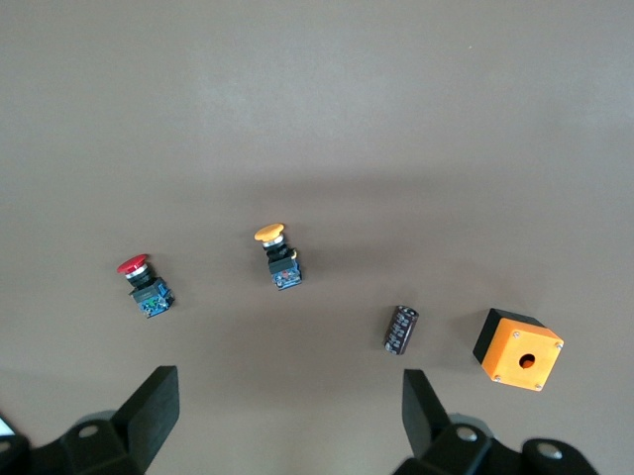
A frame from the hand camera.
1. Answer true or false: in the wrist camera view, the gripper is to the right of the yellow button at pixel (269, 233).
true
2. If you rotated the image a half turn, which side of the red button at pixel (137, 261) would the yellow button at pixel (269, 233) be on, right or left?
left
